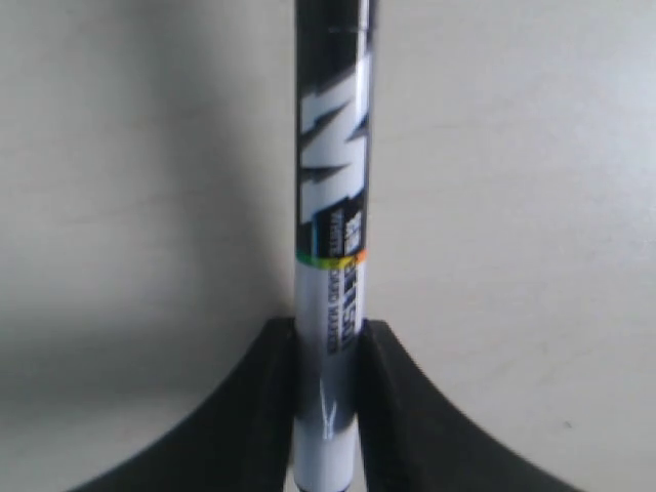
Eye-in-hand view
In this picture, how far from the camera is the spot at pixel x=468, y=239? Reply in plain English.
The spot at pixel x=468, y=239 sits 13.0 centimeters from the camera.
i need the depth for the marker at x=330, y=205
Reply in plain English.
Measured from the camera, the marker at x=330, y=205 is 9.1 centimeters away.
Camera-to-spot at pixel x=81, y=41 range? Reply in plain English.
The spot at pixel x=81, y=41 has a depth from the camera of 9.8 centimeters.
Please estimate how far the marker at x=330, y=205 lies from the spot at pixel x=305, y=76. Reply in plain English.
The real-world distance between the marker at x=330, y=205 and the spot at pixel x=305, y=76 is approximately 2.3 centimeters.
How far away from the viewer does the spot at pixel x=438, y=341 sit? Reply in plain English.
The spot at pixel x=438, y=341 appears at a camera distance of 13.8 centimeters.
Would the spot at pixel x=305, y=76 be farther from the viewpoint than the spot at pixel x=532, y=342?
no
